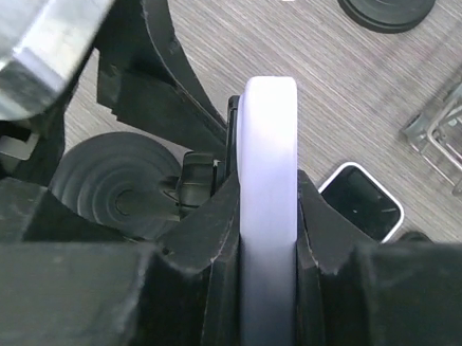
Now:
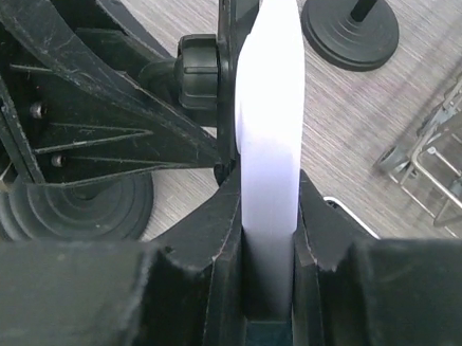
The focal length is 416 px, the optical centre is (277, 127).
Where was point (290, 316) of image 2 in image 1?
on the gripper
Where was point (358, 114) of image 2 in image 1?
[387, 79]
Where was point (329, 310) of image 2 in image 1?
on the gripper
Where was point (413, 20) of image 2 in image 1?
out of view
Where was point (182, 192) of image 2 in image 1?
hidden
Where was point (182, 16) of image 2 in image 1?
out of view
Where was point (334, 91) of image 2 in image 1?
[364, 55]
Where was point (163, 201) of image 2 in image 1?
hidden
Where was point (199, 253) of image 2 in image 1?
on the gripper
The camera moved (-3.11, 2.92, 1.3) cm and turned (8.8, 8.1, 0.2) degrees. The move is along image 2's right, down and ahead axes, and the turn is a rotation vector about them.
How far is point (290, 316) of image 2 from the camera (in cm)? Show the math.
In image 1: it moves with the camera, so can't triangulate
Depth by eye: about 9.4 cm
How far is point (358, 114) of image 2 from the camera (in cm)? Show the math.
In image 1: (387, 79)
Lens distortion: small
Corrected for the turn = (387, 79) rotated by (-8.8, -8.1, -0.2) degrees = (325, 143)
Shift in x = 325 - 358 = -33 px
Pixels from centre = 325 - 277 = 48 px
Depth = (focal length * move right - pixels from centre * move ahead) / shift = (416 * (-3.11) - 48 * 1.3) / (-33) = (-1293.76 - 62.4) / (-33) = -1356.16 / (-33) = 41.1 cm
